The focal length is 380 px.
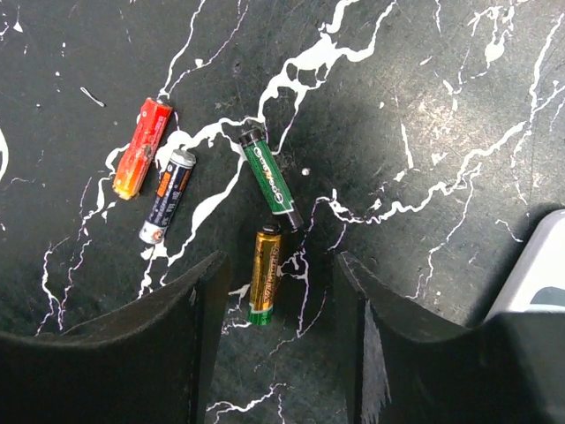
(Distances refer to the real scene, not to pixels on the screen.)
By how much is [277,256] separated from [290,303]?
0.025 meters

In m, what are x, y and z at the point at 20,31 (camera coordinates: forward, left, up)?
(0.169, 0.113, 0.078)

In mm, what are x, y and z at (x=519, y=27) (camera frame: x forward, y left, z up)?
(131, -84, 65)

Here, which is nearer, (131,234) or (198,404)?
(198,404)

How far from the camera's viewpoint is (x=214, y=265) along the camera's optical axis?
128 millimetres

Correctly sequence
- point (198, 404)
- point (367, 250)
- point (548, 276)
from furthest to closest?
point (367, 250) > point (548, 276) > point (198, 404)

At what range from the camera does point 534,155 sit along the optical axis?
13.8 cm

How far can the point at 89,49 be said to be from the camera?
0.165m

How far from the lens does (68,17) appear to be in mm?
163

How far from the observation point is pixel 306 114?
0.152m

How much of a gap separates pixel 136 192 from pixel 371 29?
116mm

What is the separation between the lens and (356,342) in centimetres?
9.2

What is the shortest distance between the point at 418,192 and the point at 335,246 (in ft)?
0.133

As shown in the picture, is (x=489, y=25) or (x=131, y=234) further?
(x=131, y=234)

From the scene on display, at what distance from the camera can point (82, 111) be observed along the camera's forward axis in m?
0.171

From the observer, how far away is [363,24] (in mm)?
141

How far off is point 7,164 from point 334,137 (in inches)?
6.05

